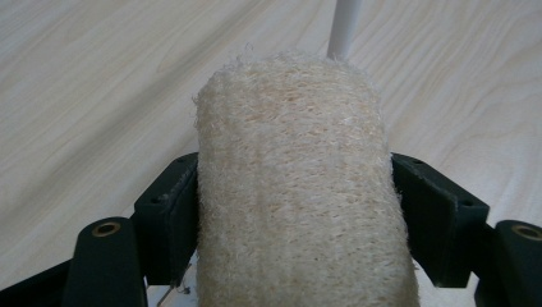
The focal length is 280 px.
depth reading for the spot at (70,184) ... 144 millimeters
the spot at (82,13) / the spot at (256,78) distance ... 198 millimeters
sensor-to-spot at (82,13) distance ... 191 millimeters
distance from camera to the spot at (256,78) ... 62 millimeters
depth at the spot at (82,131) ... 156 millimeters
